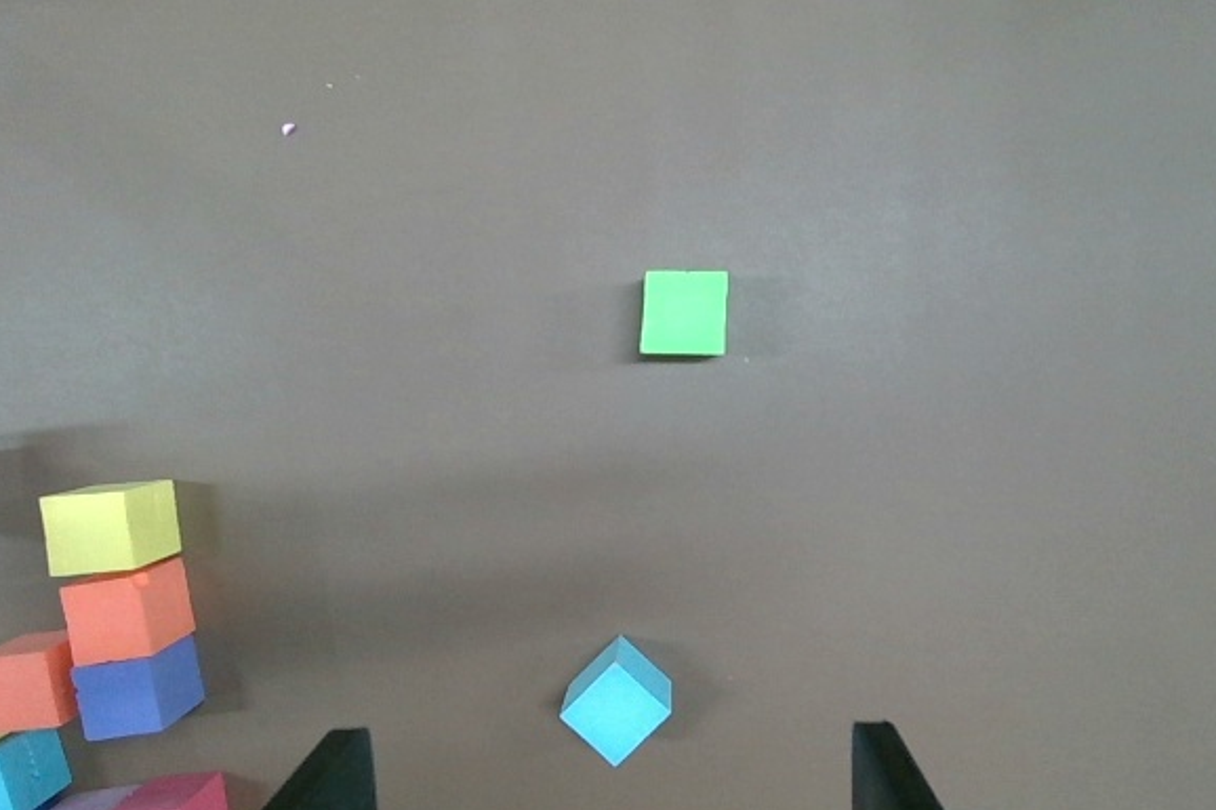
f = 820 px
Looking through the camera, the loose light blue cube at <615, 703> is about 61 cm away.
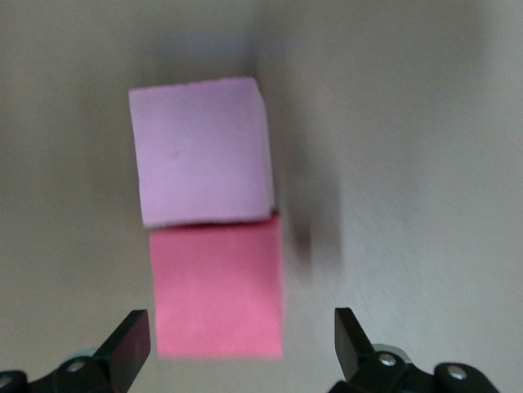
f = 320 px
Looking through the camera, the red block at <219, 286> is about 14 cm away.
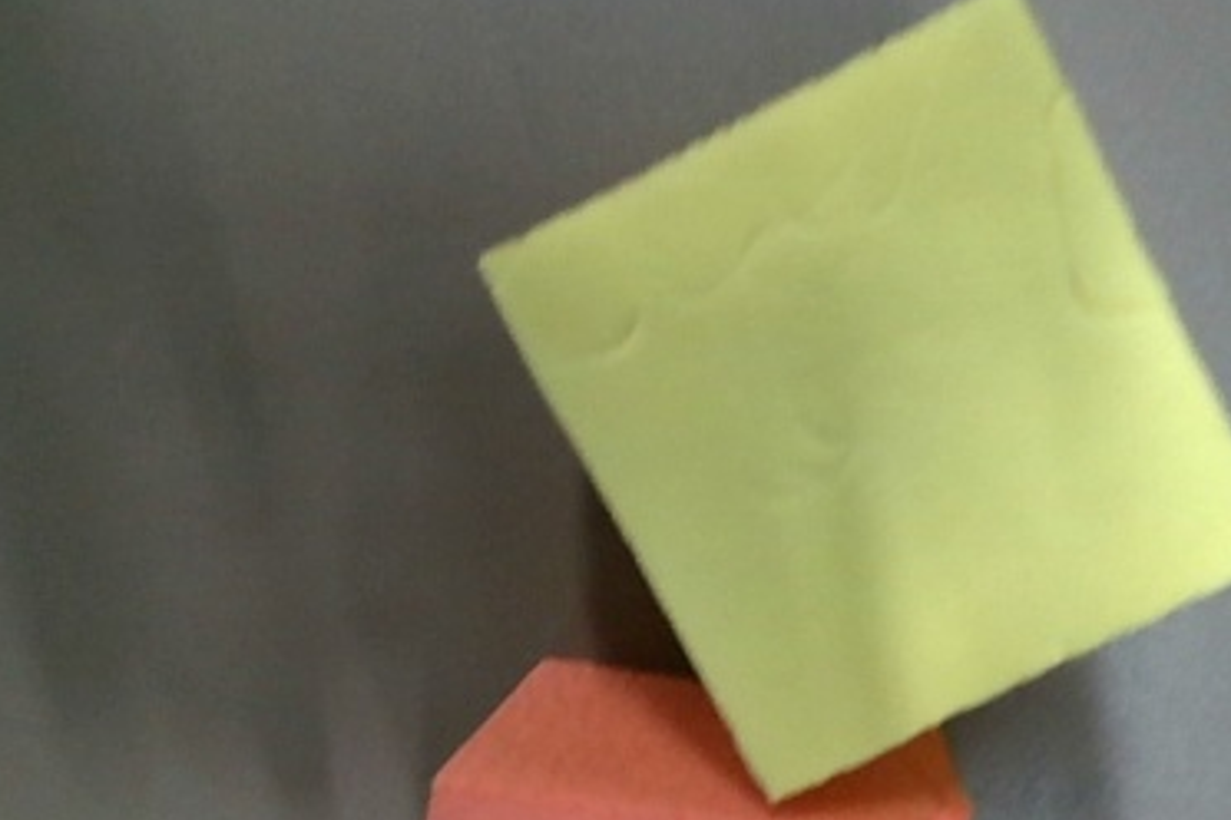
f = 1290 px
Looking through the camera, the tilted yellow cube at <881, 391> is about 12 cm away.
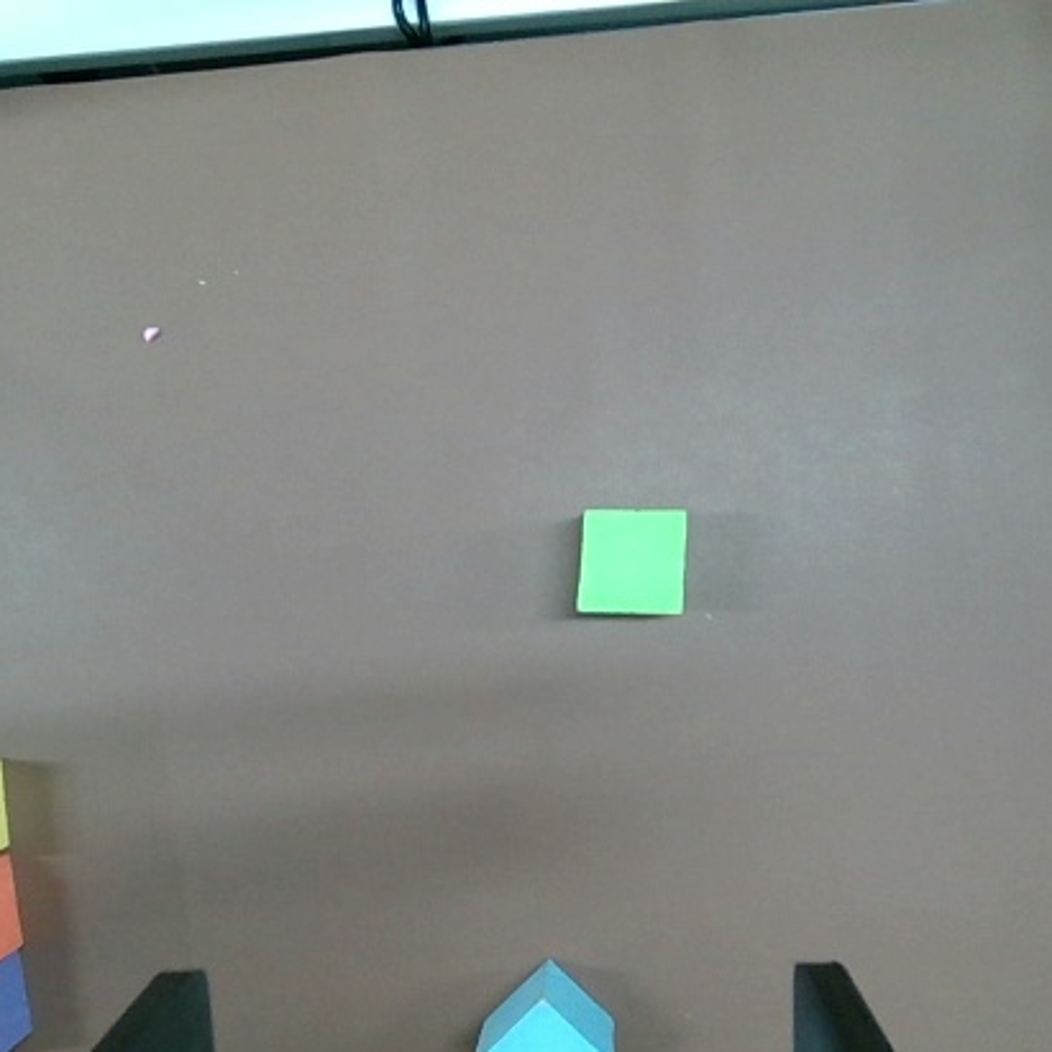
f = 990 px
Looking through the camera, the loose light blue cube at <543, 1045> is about 58 cm away.
